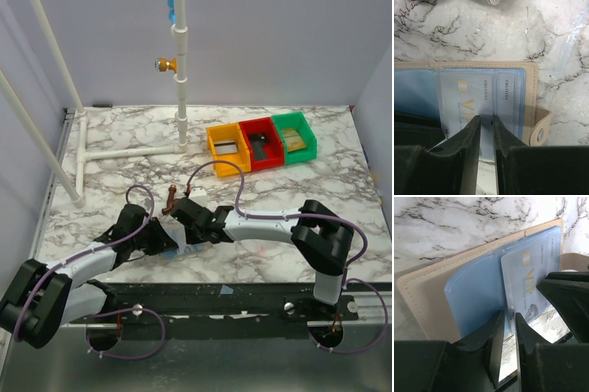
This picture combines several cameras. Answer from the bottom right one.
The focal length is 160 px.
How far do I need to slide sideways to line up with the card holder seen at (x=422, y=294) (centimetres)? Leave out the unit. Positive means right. -5
